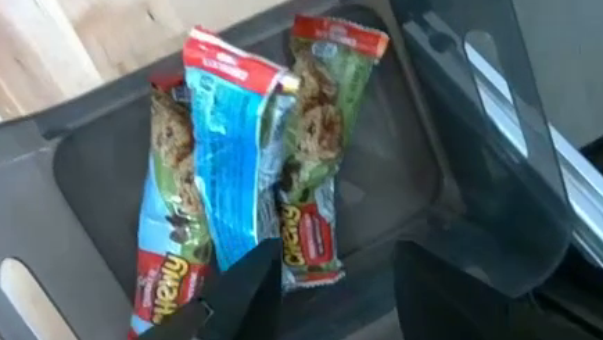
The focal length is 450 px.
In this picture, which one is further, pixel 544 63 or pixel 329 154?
pixel 544 63

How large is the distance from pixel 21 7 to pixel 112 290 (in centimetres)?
13.3

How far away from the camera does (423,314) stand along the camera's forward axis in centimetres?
8.6

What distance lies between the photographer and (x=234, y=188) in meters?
0.173

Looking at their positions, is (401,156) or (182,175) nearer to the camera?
(182,175)

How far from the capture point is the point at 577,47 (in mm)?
259

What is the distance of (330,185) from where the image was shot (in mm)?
213

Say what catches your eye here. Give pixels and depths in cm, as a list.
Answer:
- translucent grey bin (18, 190): 17.1 cm

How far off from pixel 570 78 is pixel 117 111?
0.248 m

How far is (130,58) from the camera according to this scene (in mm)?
202

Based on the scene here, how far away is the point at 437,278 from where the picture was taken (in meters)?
0.083

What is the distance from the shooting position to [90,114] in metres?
0.201

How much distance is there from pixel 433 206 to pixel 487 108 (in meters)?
0.069

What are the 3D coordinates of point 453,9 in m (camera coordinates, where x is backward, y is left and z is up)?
(-0.169, -0.057, 0.060)

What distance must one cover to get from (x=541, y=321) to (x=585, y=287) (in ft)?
0.431

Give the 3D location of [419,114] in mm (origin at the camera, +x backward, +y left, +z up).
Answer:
(-229, -60, 28)

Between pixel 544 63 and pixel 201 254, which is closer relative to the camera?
pixel 201 254

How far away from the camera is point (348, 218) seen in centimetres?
23.2
